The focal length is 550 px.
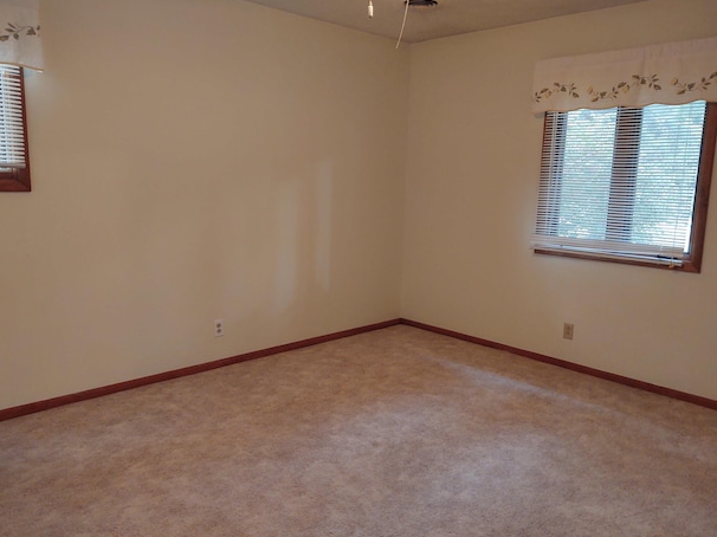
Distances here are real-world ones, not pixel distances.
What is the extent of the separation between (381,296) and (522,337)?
1297 mm

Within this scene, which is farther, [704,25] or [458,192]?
[458,192]

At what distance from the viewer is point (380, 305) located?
499 centimetres

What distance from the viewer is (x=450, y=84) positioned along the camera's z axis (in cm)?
456

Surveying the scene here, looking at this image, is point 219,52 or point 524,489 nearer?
point 524,489

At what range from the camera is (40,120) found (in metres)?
2.96

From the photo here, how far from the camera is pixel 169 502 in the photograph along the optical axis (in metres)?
2.31

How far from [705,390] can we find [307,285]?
2.79m

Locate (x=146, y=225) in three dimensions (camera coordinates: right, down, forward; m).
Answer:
(-1.31, -0.27, 3.41)

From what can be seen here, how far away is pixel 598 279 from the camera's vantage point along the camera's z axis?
3829 millimetres

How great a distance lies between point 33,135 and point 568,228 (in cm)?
341

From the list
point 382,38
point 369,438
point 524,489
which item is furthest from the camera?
point 382,38

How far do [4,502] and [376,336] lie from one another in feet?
9.80

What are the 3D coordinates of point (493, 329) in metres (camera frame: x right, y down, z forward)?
(1.10, 0.49, 4.48)

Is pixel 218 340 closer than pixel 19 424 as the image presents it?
No

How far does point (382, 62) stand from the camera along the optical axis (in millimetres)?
4626

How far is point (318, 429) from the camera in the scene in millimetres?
2983

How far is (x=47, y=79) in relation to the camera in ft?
9.70

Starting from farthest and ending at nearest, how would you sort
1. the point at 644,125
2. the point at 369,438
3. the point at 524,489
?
the point at 644,125
the point at 369,438
the point at 524,489

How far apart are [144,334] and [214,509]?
1.55 m

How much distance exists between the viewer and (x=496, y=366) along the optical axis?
405 centimetres

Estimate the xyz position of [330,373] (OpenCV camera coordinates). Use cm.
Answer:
(-19, 73, 384)

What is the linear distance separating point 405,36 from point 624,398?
10.5ft
